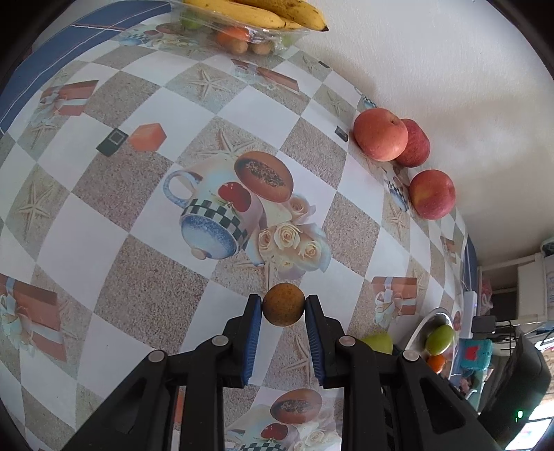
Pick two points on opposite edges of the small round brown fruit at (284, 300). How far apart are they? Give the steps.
True size ≈ 2.6 cm
Endpoints: (284, 282), (284, 326)
Size in the image = 326 − 282 = 44 px
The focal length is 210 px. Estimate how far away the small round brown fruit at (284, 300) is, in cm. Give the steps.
Depth = focal length × true size ÷ size in the image = 210 × 2.6 ÷ 44 = 12.4 cm
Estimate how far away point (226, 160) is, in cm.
15.6
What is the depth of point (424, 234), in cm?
27.5
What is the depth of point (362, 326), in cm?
19.2
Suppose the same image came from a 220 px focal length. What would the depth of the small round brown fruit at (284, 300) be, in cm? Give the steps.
Depth = focal length × true size ÷ size in the image = 220 × 2.6 ÷ 44 = 13.0 cm
